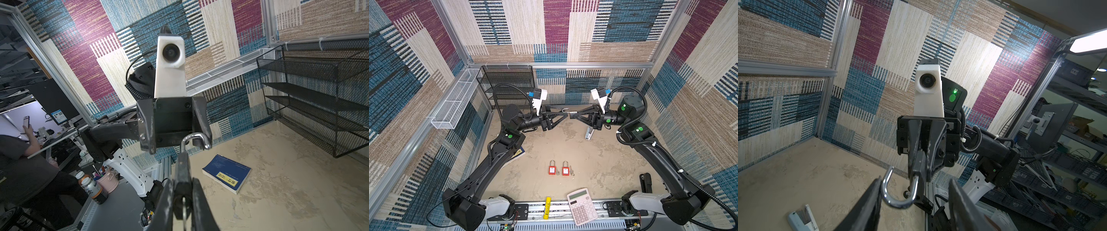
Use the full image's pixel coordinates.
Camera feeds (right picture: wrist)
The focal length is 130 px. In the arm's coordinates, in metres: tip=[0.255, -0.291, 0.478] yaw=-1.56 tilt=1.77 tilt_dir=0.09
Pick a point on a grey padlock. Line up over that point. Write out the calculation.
Grey padlock: pixel (919, 159)
Where the gripper would land: (912, 191)
Offset right in the picture ≈ 0.004 m
Offset up in the picture ≈ 0.029 m
Picture right, in the arm's axes = (cos(yaw), sin(yaw)) = (cos(-1.56), sin(-1.56)) = (0.011, -1.000)
Picture up, in the arm's axes = (-sin(yaw), cos(yaw)) = (1.000, 0.011)
Move = offset right × picture right + offset up × picture up = 0.004 × (0.011, -1.000) + 0.029 × (1.000, 0.011) = (0.029, -0.004) m
Target = tip + move = (0.255, -0.291) + (0.029, -0.004) = (0.284, -0.295) m
Distance to move = √(0.029² + (-0.004)²) = 0.029 m
Lined up before moving (within 0.02 m)? 0.029 ≥ 0.02, so no
